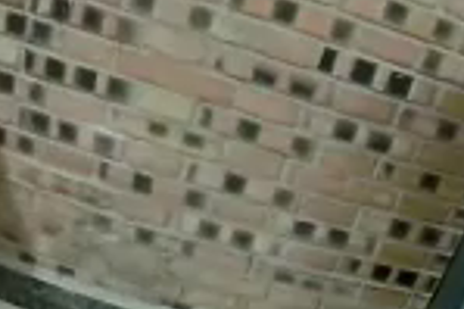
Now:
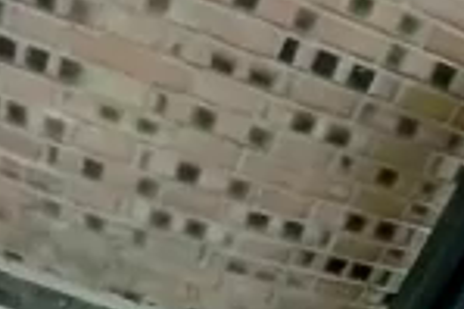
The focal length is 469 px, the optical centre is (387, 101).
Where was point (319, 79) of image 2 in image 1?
[358, 87]
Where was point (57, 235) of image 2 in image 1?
[108, 249]
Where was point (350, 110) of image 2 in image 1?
[390, 117]
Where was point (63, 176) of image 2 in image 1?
[114, 191]
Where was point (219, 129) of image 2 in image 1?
[263, 140]
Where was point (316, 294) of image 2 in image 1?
[363, 302]
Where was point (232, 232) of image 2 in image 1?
[278, 241]
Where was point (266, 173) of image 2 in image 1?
[310, 182]
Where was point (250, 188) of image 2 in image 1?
[295, 197]
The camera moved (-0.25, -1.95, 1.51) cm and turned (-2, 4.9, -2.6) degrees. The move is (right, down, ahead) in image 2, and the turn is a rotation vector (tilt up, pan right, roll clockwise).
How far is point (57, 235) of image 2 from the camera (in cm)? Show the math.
Same point in image 1: (108, 249)
Lens distortion: too large to triangulate
Depth ≈ 85.6 cm
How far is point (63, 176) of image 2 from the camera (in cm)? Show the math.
Same point in image 1: (114, 191)
Lens distortion: too large to triangulate
Depth ≈ 81.6 cm
